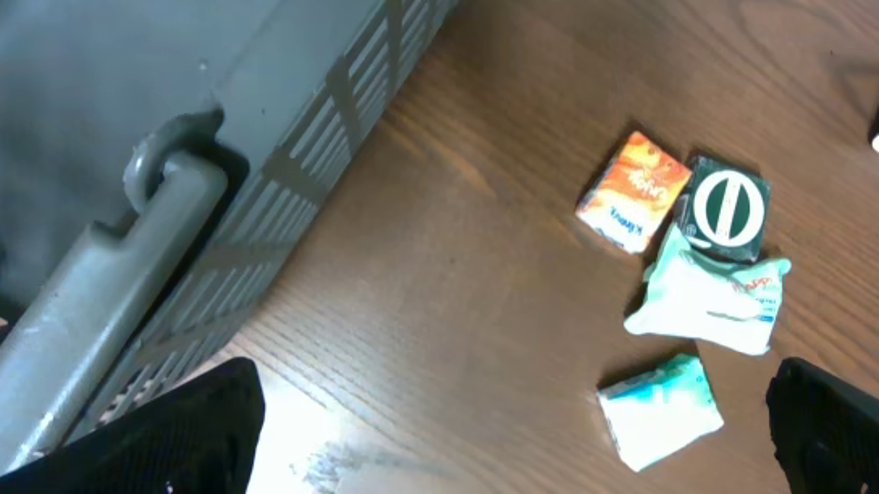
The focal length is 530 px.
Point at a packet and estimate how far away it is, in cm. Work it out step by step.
Position in the image: (713, 299)
Edges: (645, 276), (776, 316)
Size in pixels = √((776 − 645)² + (316 − 276)²) = 137 px
Physical size ≈ 9.8 cm
Distance = focal length × physical size / size in pixels = 530 × 9.8 / 137 = 37.9 cm
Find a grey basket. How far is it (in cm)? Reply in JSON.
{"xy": [46, 349], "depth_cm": 8.8}
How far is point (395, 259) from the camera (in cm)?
36.6
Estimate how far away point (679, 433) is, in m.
0.35
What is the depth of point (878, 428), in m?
0.07
